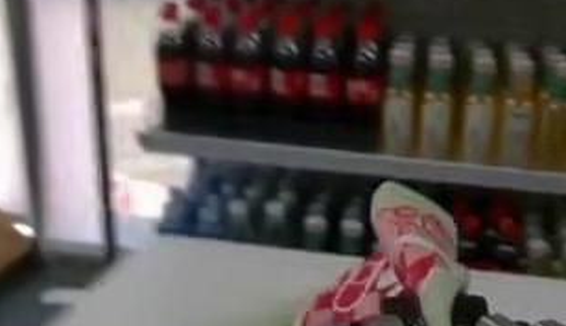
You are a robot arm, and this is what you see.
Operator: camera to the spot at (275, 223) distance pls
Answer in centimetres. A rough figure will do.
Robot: 121
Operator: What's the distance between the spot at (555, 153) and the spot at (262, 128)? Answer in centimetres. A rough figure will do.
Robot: 55
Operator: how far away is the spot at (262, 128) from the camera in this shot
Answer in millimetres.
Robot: 1174
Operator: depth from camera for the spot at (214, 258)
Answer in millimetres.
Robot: 620
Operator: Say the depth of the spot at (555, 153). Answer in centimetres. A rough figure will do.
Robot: 105
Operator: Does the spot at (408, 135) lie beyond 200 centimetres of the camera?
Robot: no
